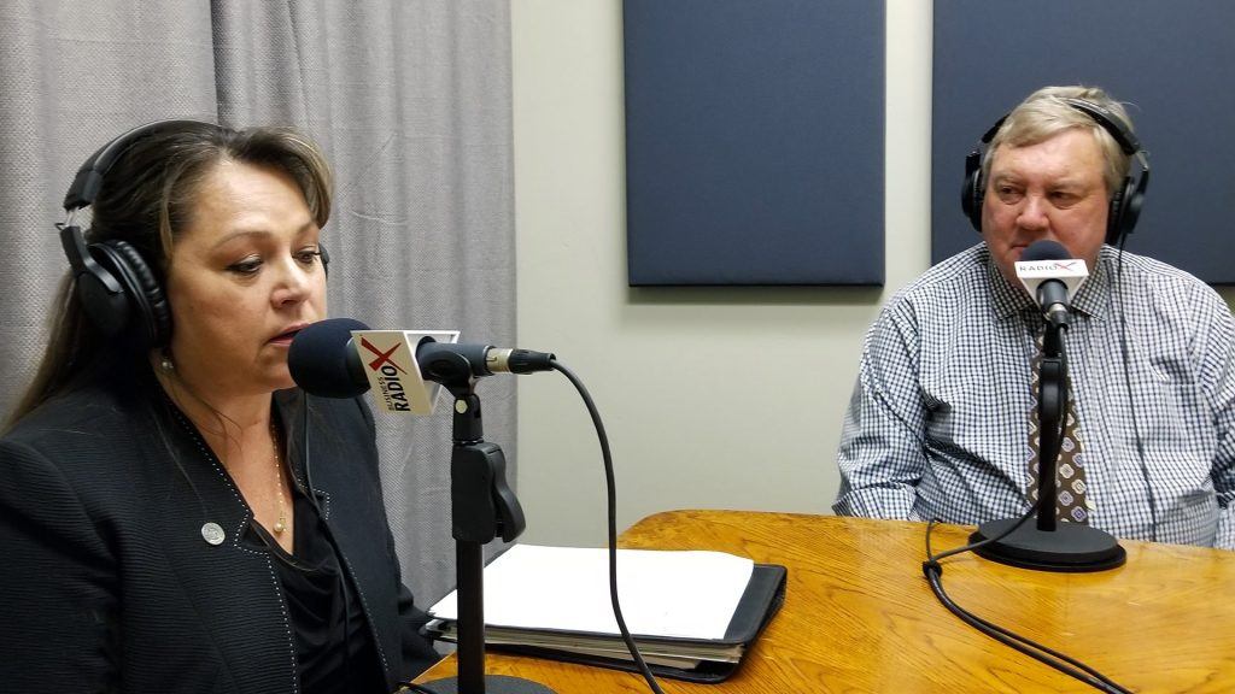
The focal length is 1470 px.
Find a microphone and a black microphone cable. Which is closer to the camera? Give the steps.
Microphone: at (397, 363), depth ≈ 111.0 cm
Black microphone cable: at (1007, 634), depth ≈ 135.3 cm
Comparison: 111.0 < 135.3
Answer: microphone
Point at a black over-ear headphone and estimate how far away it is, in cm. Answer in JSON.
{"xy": [116, 258], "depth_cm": 137.9}
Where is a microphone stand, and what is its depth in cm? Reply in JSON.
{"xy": [474, 533], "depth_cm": 113.8}
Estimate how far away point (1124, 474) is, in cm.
197.2
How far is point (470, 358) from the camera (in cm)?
111.1
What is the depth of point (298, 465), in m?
1.630
